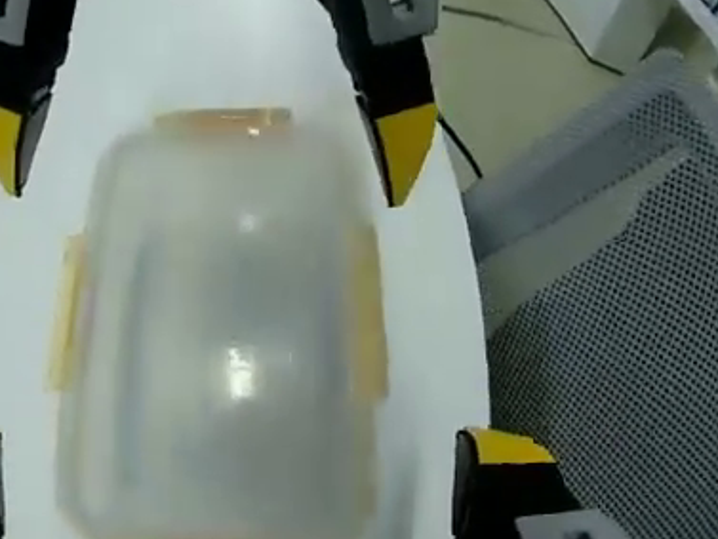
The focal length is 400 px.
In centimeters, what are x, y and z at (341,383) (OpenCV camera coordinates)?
(-0.7, 5.8, 20.0)

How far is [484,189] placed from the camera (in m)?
0.25

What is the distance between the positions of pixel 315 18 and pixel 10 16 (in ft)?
0.95

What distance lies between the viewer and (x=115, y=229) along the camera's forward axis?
0.20m

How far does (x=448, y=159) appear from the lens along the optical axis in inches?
10.70

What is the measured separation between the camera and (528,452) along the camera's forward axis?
0.309 feet

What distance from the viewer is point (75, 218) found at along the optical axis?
0.20 m

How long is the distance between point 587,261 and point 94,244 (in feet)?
0.95

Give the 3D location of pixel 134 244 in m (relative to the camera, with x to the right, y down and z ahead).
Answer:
(-0.125, -0.013, 0.200)

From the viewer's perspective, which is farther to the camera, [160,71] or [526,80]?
[526,80]

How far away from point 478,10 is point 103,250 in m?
2.22

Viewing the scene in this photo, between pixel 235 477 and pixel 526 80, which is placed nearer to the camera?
pixel 235 477

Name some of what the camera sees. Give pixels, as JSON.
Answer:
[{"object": "clear plastic container", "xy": [223, 338]}, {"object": "grey mesh office chair", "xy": [619, 319]}]

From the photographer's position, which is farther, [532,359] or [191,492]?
[532,359]

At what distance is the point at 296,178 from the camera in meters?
0.24

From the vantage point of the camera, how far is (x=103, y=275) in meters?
0.19

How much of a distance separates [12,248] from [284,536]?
0.23m

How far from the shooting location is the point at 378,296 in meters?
0.22
